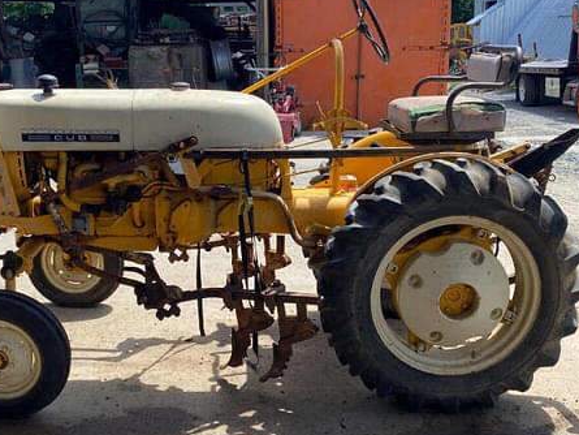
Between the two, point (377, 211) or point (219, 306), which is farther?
point (219, 306)

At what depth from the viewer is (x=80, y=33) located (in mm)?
15163

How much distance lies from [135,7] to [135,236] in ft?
42.4

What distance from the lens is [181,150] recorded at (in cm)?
328

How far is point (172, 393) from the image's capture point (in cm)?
361

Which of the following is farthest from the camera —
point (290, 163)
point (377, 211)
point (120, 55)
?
point (120, 55)

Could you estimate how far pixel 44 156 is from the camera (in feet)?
11.5

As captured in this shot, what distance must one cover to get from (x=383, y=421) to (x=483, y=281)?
0.81 m

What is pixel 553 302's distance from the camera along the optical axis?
3287 mm

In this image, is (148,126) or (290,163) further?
(290,163)

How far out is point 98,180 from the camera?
3345 mm

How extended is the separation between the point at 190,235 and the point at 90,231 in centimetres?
50

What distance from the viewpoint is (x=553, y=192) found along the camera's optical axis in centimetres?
810

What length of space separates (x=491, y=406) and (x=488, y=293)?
0.54 m

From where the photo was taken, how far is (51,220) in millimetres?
3500

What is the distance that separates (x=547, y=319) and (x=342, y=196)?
1284 millimetres

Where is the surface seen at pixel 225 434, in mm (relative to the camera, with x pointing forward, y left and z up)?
(3229, 292, -993)

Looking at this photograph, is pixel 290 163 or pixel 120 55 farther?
pixel 120 55

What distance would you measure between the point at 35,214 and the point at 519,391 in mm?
2503

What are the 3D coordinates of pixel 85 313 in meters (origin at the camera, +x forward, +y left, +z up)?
(4.60, 1.33, -0.62)

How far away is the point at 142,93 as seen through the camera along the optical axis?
342cm

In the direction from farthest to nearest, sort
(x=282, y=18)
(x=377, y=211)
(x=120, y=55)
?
(x=120, y=55) > (x=282, y=18) > (x=377, y=211)

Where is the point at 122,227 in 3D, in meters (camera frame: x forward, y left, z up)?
(3.60, 0.85, -0.05)
